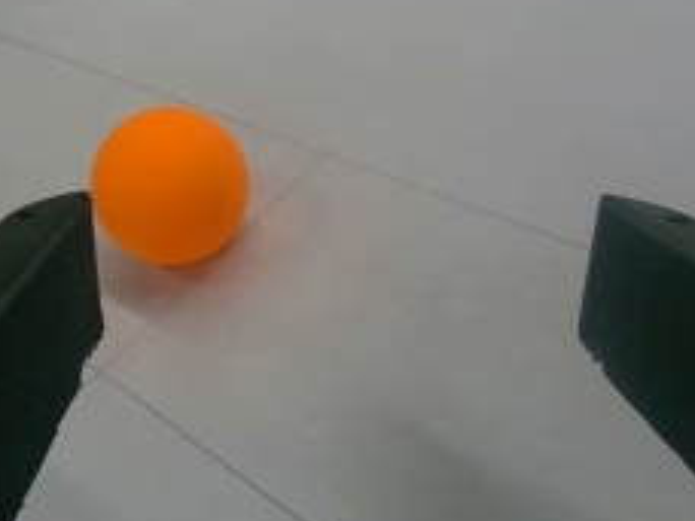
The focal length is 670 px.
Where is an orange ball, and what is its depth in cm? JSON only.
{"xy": [169, 169], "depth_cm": 15.4}
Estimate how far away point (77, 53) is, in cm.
27.5
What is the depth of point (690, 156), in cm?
18.4
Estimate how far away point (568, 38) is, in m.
0.235
